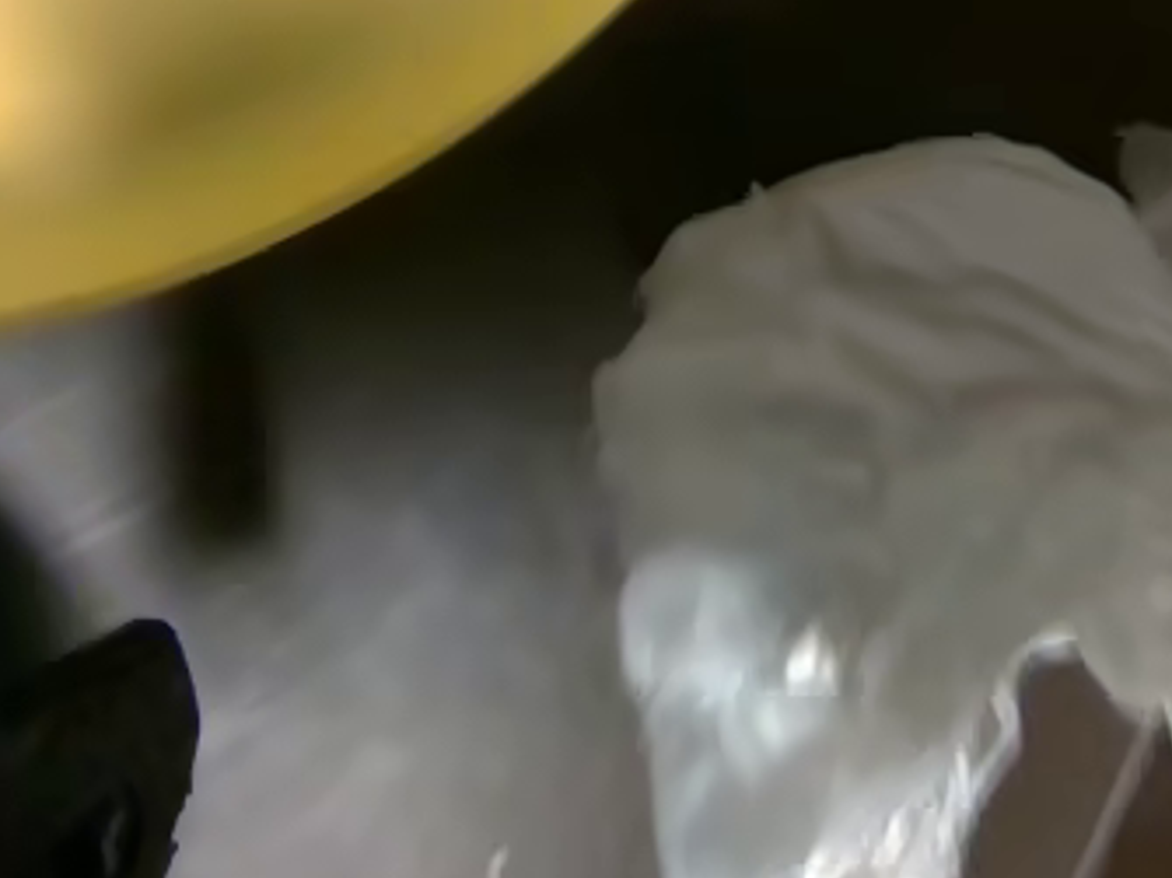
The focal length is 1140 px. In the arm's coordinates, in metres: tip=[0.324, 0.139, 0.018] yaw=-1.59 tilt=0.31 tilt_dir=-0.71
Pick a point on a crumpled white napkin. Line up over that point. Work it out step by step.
Crumpled white napkin: pixel (925, 459)
Spot straight below the gripper: (736, 730)
Gap right in the image: about 0.017 m
Gap up in the image: about 0.022 m
Image right, in the arm's axes = (cos(yaw), sin(yaw)) = (cos(-1.59), sin(-1.59)) = (-0.019, -1.000)
Image up, in the arm's axes = (-sin(yaw), cos(yaw)) = (1.000, -0.019)
Move = gap right * image right + gap up * image up = 0.017 * (-0.019, -1.000) + 0.022 * (1.000, -0.019) = (0.022, -0.017) m
Target = tip + move = (0.324, 0.139) + (0.022, -0.017) = (0.346, 0.122) m
Length of the move = sqrt(0.022^2 + (-0.017)^2) = 0.028 m
Lined up already (within 0.02 m)? 0.028 >= 0.02, so no
